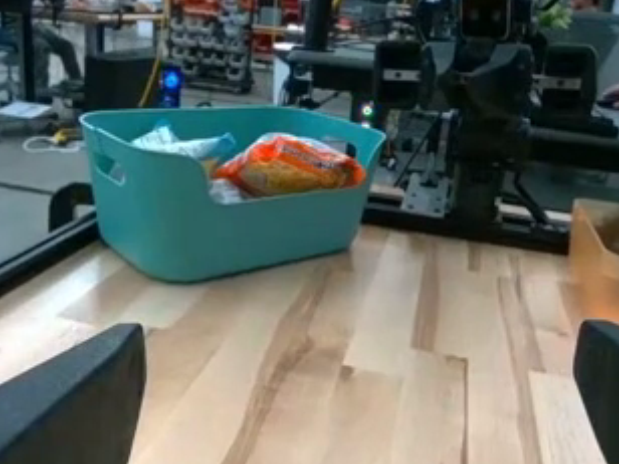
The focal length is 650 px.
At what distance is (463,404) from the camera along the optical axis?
1.408ft

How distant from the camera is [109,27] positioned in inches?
179.65

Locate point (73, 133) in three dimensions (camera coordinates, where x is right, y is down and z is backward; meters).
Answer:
(-1.600, -0.667, -4.399)

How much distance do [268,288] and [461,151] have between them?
0.293 m

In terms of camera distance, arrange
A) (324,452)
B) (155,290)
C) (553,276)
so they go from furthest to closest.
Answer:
(553,276), (155,290), (324,452)

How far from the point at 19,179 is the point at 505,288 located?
11.321 ft

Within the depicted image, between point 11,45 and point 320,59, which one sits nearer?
point 320,59

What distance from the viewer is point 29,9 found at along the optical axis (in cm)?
409.0

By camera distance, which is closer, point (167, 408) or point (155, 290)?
point (167, 408)

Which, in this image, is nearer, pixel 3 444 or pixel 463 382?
pixel 3 444

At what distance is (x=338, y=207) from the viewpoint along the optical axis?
2.062ft

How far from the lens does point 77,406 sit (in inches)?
3.22

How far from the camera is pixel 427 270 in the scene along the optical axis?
0.650 m

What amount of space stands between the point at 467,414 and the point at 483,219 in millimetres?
365

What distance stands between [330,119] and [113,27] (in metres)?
4.265

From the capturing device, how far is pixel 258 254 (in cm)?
59.0

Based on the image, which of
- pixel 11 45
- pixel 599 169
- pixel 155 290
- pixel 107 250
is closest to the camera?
pixel 155 290

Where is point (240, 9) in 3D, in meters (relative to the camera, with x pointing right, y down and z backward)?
(-0.491, -1.581, -4.620)

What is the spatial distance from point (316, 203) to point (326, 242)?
2.12 inches

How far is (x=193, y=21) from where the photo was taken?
4.658 m

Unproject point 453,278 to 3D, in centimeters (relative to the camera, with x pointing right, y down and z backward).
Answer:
(13.9, 4.5, -63.4)

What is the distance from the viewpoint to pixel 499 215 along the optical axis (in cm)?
76.5

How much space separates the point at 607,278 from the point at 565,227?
211 millimetres
